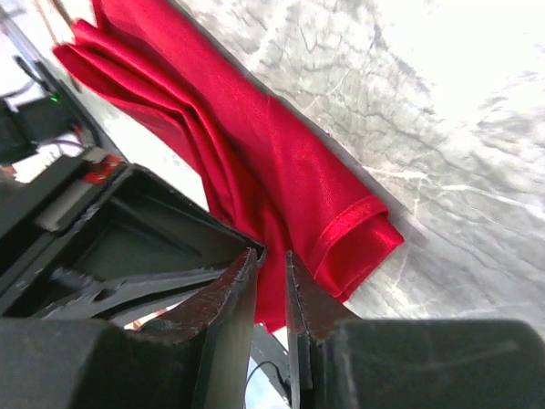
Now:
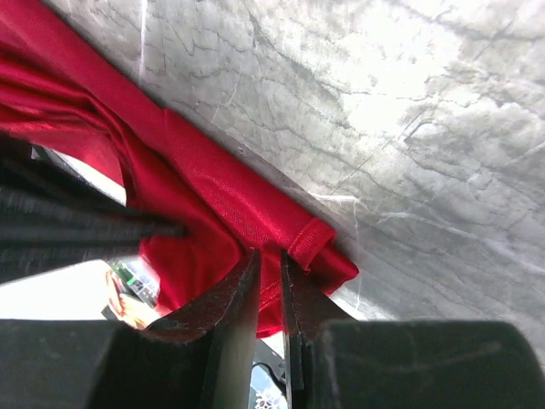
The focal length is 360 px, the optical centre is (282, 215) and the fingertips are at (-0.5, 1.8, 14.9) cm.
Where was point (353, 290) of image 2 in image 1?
[396, 265]
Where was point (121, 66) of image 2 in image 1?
[233, 58]
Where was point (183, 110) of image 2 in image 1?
[283, 97]
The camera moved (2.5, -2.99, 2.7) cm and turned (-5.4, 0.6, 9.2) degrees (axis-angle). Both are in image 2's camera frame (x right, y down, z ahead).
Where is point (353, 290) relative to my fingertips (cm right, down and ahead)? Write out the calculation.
In image 1: (396, 265)
Lens distortion: small
Corrected for the turn = (396, 265) rotated by (5.4, -0.6, -9.2) degrees = (395, 212)
Shift in y = 212 - 290 = -78 px
Pixels from centre = 212 - 215 = -3 px
Depth = (focal length × move down - pixels from centre × move ahead) / shift = (360 × (-2.99) - (-3) × 2.7) / (-78) = (-1076.4 - (-8.1)) / (-78) = -1068.3 / (-78) = 13.7 cm
Right of the camera = (x - centre x) × depth / focal length = (353 - 282) × 13.7 / 360 = 2.7 cm
Down from the camera = (y - centre y) × depth / focal length = (290 - 215) × 13.7 / 360 = 2.9 cm
Offset = (right, down, depth) - fingertips = (2.7, 2.9, 13.7) - (-0.5, 1.8, 14.9) = (3.2, 1.1, -1.2) cm
Between the fingers? maybe
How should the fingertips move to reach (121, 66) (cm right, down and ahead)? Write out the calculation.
In image 1: (233, 58)
Lens distortion: small
Corrected for the turn = (233, 58) rotated by (5.4, -0.6, -9.2) degrees = (198, 26)
Shift in x = 198 - 121 = 77 px
Pixels from centre = 198 - 282 = -84 px
Depth = (focal length × move right - pixels from centre × move ahead) / shift = (360 × 2.5 - (-84) × 2.7) / 77 = (900 - (-226.8)) / 77 = 1126.8 / 77 = 14.6 cm
Right of the camera = (x - centre x) × depth / focal length = (121 - 282) × 14.6 / 360 = -6.5 cm
Down from the camera = (y - centre y) × depth / focal length = (66 - 215) × 14.6 / 360 = -6.0 cm
Offset = (right, down, depth) - fingertips = (-6.5, -6.0, 14.6) - (-0.5, 1.8, 14.9) = (-6.0, -7.8, -0.3) cm
Between the fingers? no
